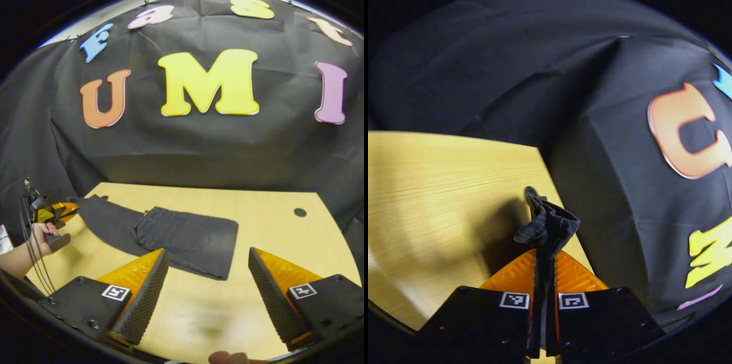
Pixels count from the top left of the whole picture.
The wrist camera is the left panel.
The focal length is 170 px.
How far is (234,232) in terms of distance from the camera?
0.427 metres

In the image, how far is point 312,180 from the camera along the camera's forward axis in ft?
1.651

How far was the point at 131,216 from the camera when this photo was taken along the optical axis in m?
0.558

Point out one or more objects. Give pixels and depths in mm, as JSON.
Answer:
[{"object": "desk", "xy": [286, 238], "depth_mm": 372}]

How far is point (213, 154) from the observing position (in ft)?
1.892

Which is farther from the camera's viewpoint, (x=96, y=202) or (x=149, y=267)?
(x=96, y=202)

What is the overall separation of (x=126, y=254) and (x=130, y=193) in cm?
36.3

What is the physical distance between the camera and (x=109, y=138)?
656 millimetres

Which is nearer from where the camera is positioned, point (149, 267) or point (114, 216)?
point (149, 267)

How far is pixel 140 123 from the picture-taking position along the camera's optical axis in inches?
23.66

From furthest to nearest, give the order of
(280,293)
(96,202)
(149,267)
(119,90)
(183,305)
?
(96,202) > (119,90) > (183,305) > (149,267) > (280,293)

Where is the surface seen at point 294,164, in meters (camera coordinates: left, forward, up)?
(-0.418, 0.501, 0.077)

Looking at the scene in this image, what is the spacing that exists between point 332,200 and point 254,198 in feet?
1.333

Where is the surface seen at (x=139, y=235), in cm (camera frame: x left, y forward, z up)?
(13.4, 45.9, -18.1)

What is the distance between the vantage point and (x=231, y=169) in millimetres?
593

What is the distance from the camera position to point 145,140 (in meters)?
0.634

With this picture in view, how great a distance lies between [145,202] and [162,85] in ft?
1.709

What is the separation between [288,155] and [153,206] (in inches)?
21.75
